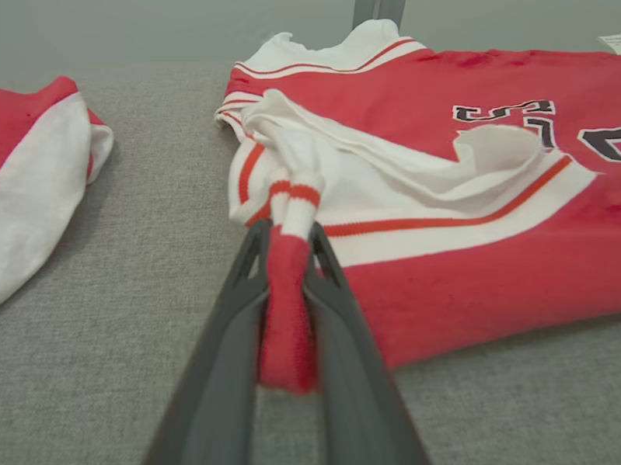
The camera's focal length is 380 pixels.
the point at (142, 123) or the point at (456, 334) nearer to camera
A) the point at (456, 334) B) the point at (142, 123)
-> A
depth of the point at (106, 278)
A) 15 centimeters B) 7 centimeters C) 3 centimeters
-> A
What distance separates the point at (456, 334) from the point at (18, 449)?
A) 15 centimeters B) 33 centimeters C) 7 centimeters
-> A
Work out how far the point at (442, 183) is from the camera's viewpoint.
A) 66 centimeters B) 9 centimeters C) 34 centimeters D) 17 centimeters
-> D
i need the depth for the point at (217, 123)
A) 39 centimeters B) 23 centimeters C) 64 centimeters
-> B
Compute the depth of the point at (391, 280) in camera coordinates.
A) 114 centimeters B) 14 centimeters C) 28 centimeters D) 57 centimeters
-> B
What is the distance between the camera and the point at (18, 449)?
A) 3 centimeters B) 6 centimeters C) 11 centimeters D) 23 centimeters
-> C
